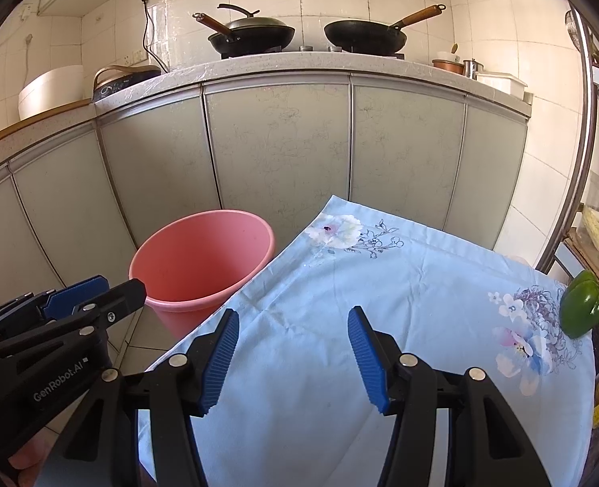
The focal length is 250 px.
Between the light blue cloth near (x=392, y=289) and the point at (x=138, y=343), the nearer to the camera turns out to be the light blue cloth near (x=392, y=289).
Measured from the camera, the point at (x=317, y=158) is 67 centimeters away.
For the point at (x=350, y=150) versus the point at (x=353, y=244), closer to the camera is the point at (x=353, y=244).
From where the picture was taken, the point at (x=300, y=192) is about 72 centimeters away.
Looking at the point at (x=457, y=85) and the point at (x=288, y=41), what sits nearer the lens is the point at (x=457, y=85).
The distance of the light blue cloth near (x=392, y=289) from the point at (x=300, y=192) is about 51 centimeters.
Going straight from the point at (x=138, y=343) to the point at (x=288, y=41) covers 123 centimeters.
